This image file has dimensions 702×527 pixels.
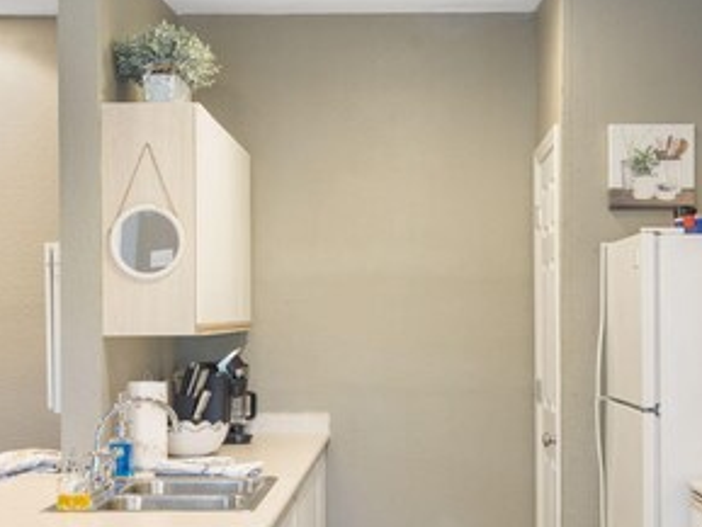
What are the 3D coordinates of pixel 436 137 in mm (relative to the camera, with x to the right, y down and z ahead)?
(370, -546, 5252)

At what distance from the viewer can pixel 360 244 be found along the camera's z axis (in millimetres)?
5257

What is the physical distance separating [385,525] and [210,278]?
1659 mm

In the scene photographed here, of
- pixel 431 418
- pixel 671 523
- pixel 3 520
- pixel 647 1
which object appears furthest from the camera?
pixel 431 418

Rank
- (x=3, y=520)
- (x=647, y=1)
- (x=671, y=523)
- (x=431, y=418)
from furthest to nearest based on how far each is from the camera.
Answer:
(x=431, y=418) → (x=647, y=1) → (x=671, y=523) → (x=3, y=520)

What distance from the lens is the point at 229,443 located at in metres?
4.82

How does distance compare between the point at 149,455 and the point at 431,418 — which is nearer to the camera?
the point at 149,455

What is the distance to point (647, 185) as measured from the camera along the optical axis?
14.0 ft

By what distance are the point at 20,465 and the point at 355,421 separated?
1.45 meters

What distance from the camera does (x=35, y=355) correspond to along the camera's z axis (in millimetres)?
5231

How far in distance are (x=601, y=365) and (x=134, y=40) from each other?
6.32ft

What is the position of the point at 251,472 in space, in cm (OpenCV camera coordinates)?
(-30, 62, 360)

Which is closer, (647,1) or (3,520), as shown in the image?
(3,520)

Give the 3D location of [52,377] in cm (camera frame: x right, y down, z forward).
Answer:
(-124, 48, 506)

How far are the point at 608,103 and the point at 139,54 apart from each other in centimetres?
165

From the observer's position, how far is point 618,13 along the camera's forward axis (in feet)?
14.3

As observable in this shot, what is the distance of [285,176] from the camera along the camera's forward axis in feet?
17.3

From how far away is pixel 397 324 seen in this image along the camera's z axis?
17.2 ft

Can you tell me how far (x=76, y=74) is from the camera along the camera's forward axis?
386cm

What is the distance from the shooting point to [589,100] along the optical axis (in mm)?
4331

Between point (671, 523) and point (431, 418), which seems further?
point (431, 418)

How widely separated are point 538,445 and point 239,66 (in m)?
2.07

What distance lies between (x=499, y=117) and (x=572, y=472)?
167 centimetres
